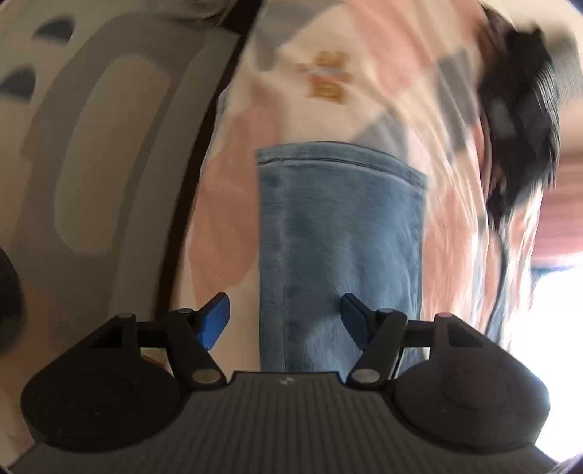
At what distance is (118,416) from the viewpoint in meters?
0.043

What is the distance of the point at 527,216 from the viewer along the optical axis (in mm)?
621

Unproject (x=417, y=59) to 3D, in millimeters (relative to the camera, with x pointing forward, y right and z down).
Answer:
(260, 156, -223)

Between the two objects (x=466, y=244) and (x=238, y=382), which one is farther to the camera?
(x=466, y=244)

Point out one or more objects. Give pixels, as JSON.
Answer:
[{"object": "pale blue denim trouser leg", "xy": [338, 248]}]

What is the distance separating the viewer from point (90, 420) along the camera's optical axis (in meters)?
0.039

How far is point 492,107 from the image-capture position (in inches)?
12.65

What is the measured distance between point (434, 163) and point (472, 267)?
0.173 metres

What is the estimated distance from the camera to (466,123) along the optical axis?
1.035ft

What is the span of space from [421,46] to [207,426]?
41.0 centimetres

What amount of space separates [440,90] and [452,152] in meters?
0.085

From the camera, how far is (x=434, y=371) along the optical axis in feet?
0.198

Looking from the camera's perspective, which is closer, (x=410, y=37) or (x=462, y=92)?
(x=410, y=37)

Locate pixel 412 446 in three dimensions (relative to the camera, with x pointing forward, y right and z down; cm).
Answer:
(3.9, 2.4, 4.0)

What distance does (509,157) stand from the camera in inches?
14.57

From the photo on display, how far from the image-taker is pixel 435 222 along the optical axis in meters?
0.264

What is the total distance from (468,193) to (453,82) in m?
0.162

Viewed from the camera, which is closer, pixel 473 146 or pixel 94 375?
pixel 94 375
